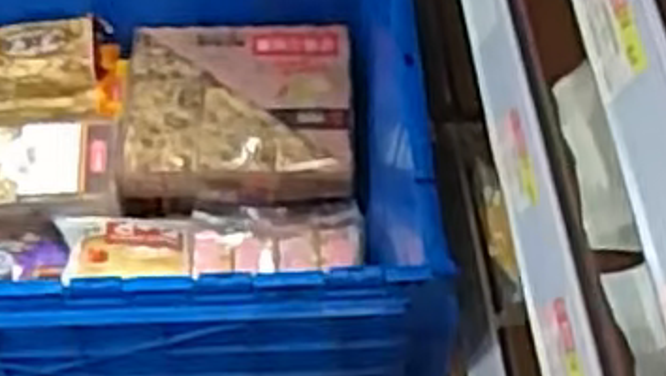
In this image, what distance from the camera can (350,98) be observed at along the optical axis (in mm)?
1096

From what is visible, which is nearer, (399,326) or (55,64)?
(399,326)

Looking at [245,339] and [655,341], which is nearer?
[655,341]

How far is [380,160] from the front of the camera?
1.092 m

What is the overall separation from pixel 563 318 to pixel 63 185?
0.552 metres

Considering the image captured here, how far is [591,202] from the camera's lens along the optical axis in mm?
661

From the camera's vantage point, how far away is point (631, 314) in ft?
2.036

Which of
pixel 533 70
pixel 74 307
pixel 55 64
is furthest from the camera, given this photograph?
pixel 55 64

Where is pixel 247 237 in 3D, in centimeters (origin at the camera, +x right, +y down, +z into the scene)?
(-7.6, 4.4, 105.1)

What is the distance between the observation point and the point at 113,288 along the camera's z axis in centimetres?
82.1

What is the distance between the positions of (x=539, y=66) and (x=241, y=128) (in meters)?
0.411

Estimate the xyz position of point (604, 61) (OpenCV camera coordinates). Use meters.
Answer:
(0.115, -0.055, 0.518)

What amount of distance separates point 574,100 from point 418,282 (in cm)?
18.8

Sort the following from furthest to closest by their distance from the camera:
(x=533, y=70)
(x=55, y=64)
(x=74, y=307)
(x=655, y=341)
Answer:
(x=55, y=64) > (x=74, y=307) > (x=533, y=70) > (x=655, y=341)

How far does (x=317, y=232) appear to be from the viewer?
1.063 meters

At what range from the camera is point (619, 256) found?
64.5cm

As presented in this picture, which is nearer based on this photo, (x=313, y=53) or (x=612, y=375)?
(x=612, y=375)

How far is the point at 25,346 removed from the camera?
845mm

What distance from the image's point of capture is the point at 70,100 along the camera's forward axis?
3.620 feet

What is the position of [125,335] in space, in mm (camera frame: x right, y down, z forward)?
(-147, 104, 837)

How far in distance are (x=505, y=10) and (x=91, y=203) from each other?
0.465 meters

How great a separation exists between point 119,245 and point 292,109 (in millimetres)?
200

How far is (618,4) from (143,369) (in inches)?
19.73
